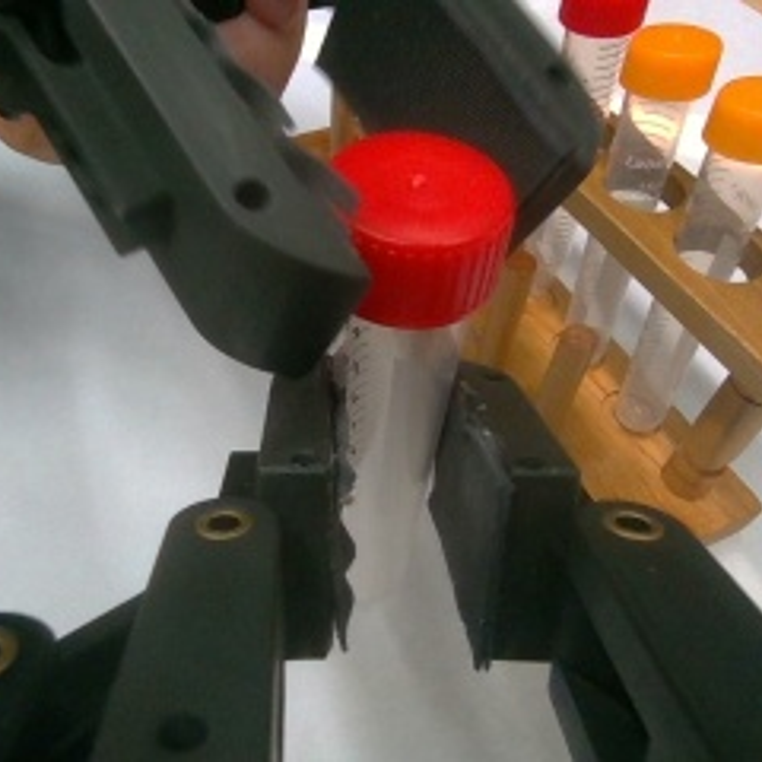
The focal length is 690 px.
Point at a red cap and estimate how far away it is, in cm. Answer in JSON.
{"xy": [430, 223], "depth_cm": 5.8}
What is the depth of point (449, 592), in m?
0.209
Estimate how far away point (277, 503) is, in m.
0.075
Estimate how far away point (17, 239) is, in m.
0.311
